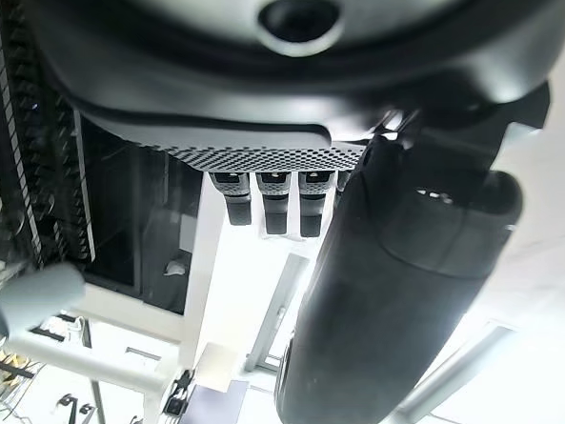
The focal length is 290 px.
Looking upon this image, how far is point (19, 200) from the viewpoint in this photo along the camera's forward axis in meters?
0.489

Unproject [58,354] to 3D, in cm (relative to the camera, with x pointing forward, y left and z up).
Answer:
(71.3, 54.7, -35.0)

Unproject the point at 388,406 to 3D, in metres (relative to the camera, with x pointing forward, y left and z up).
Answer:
(0.076, -0.029, -0.054)

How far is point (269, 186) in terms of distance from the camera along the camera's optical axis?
0.538 ft

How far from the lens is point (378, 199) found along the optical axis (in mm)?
61

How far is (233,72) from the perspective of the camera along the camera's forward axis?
0.054m

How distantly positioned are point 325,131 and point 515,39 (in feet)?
0.107

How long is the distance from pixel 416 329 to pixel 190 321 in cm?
59.1

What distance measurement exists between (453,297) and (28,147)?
575 mm

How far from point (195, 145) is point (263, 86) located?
0.024 meters

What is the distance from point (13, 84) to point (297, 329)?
52.4cm

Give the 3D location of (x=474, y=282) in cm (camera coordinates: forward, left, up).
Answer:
(5.8, -4.1, -1.5)

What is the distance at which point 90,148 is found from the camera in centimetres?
44.4

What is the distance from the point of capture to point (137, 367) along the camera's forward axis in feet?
2.398

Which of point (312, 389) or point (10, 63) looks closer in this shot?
point (312, 389)

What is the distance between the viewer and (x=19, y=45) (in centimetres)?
38.1

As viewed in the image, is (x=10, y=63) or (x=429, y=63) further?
(x=10, y=63)

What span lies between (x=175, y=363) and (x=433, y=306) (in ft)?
2.733

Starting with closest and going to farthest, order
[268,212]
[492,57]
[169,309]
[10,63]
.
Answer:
[492,57] → [268,212] → [10,63] → [169,309]

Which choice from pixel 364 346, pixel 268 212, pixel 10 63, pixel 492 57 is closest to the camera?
pixel 492 57

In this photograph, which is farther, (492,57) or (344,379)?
(344,379)

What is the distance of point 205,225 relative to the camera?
1.472 ft

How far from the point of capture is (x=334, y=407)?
0.261 ft
